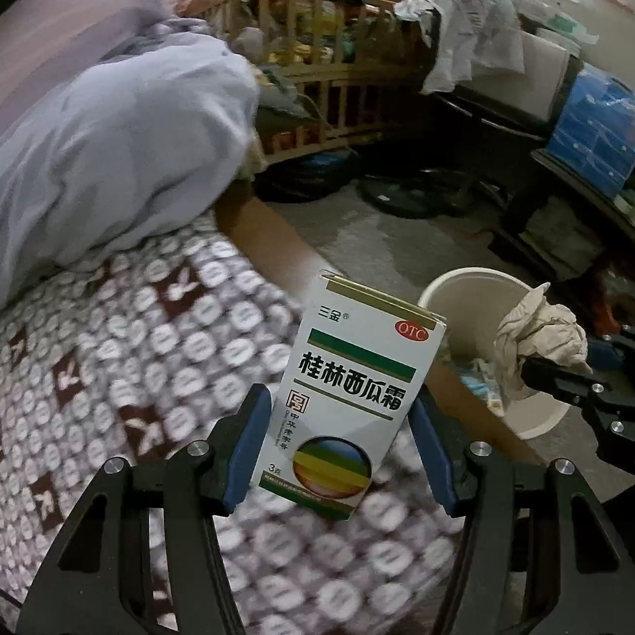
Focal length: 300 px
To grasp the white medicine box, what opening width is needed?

4.8 cm

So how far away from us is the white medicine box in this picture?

10.5 cm

